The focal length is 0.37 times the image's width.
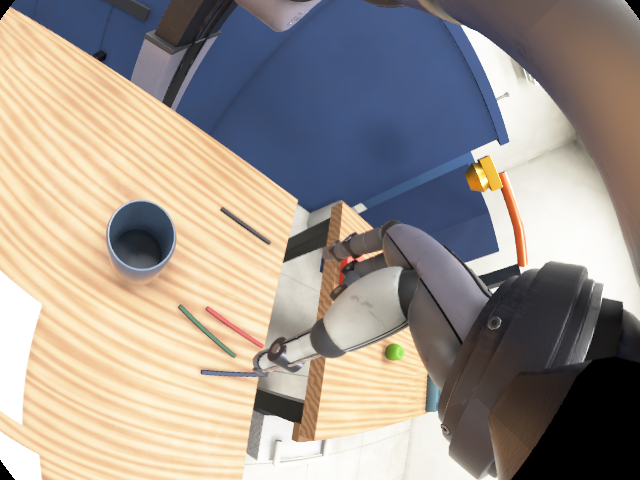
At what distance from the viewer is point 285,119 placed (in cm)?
117.8

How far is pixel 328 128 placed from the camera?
1.200 metres

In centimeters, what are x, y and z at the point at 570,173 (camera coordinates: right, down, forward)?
(329.4, -87.4, 170.3)

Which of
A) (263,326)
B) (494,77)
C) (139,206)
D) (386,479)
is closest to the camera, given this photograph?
(139,206)

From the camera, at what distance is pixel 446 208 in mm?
1170

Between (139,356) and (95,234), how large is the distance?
0.196 metres

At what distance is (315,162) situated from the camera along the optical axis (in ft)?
4.649

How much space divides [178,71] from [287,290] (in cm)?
128.4

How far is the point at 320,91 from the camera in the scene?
1.017 metres

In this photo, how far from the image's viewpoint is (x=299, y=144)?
1315 mm

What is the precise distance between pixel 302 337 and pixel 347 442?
1.943 meters

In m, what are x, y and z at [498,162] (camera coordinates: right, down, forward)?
(2.516, -1.092, 2.501)

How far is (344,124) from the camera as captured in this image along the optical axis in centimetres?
116.6

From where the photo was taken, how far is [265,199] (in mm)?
529

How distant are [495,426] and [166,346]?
15.49 inches

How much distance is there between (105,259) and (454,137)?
1.506 meters

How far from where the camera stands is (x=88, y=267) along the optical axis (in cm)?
22.2

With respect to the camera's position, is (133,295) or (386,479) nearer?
(133,295)

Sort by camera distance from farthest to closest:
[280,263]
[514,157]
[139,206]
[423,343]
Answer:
[514,157], [280,263], [139,206], [423,343]

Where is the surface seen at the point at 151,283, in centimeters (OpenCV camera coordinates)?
(-26.3, 6.8, 29.5)

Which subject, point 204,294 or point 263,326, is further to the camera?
point 263,326

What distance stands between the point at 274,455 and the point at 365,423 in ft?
1.121

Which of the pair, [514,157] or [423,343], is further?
[514,157]
